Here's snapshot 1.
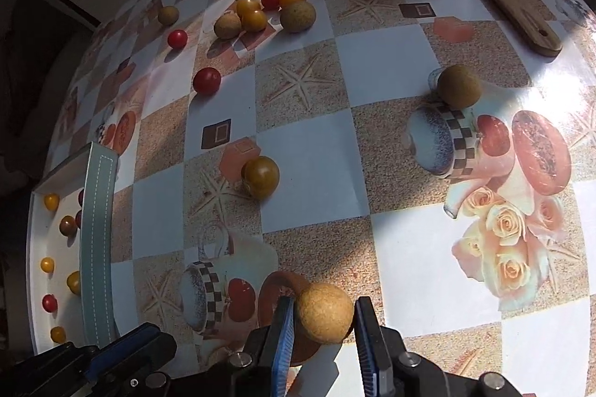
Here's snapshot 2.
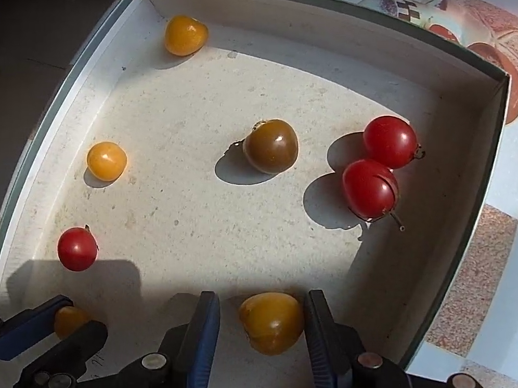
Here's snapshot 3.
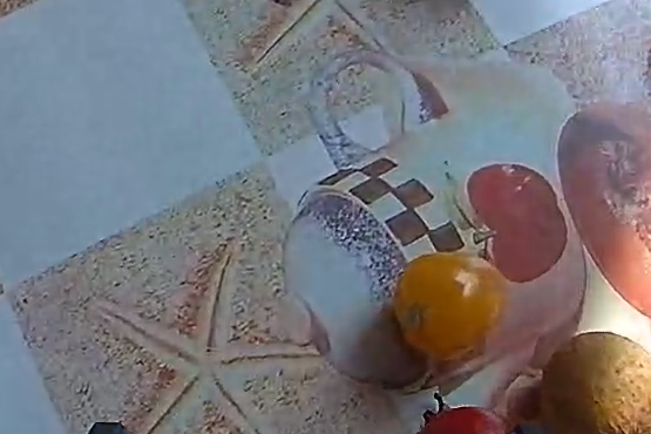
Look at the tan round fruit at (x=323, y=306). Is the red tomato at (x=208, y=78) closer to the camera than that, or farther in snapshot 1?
farther
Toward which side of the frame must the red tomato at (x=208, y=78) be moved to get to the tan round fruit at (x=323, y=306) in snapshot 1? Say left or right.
right
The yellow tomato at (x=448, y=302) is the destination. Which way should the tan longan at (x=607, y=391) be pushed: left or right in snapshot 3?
left
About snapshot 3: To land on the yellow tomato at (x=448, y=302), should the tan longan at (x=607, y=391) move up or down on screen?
up
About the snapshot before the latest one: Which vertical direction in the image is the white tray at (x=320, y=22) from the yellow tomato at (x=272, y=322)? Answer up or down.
up
